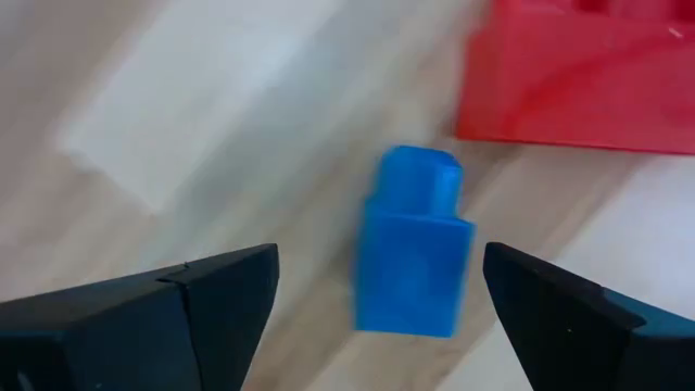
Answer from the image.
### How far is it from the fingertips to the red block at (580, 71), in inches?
3.2 in

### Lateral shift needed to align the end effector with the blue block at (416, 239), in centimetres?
right by 1.0 cm

